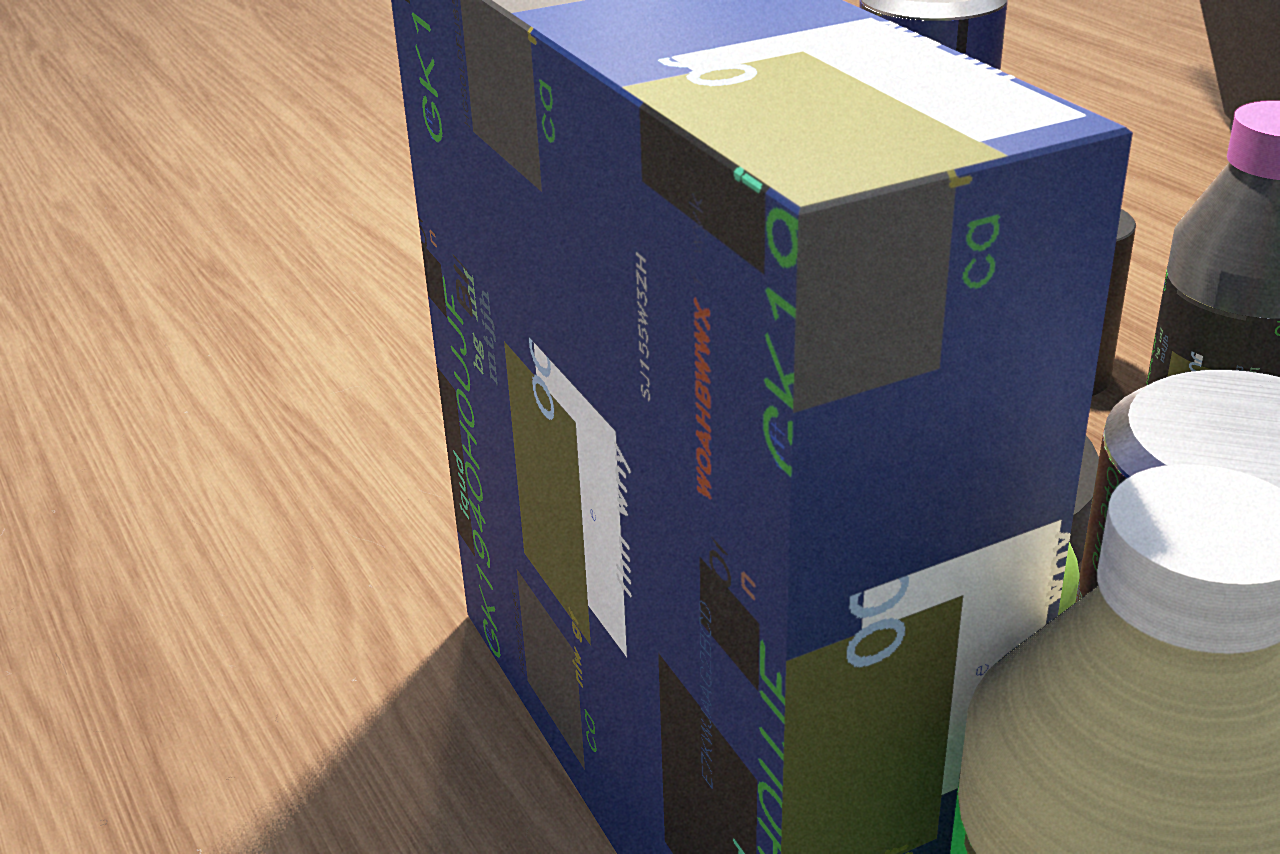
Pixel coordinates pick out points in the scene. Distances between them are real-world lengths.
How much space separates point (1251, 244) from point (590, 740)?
0.241 meters

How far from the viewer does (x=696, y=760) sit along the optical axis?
0.294m

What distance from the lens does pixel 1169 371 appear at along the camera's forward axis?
1.514 ft

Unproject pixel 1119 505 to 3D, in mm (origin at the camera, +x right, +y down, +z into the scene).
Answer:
(73, 12, 223)

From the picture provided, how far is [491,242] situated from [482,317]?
0.027m

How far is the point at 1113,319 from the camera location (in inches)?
20.79

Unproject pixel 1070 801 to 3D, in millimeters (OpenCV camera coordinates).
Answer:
(66, 58, 225)

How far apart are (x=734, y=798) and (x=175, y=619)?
0.235m

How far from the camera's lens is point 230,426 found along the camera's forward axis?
54.5cm

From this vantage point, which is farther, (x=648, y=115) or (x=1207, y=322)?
(x=1207, y=322)

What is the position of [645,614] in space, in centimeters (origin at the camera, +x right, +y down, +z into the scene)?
(0.1, 3.8, 29.9)

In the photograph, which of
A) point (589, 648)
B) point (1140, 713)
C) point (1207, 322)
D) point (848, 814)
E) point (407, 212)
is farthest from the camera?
point (407, 212)

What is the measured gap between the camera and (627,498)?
0.290 metres

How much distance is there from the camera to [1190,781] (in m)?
0.217

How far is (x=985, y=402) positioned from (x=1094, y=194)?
36mm

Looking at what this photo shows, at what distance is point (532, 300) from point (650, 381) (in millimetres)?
57

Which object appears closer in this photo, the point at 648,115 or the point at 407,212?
the point at 648,115

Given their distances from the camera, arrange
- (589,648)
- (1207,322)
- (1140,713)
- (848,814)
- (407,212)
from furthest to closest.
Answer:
(407,212), (1207,322), (589,648), (848,814), (1140,713)

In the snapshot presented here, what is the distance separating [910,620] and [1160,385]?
8.2 cm

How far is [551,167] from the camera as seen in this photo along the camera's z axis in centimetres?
27.9

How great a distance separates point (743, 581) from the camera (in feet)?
0.816

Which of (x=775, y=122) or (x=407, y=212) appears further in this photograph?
(x=407, y=212)

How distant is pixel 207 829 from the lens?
37.9 cm
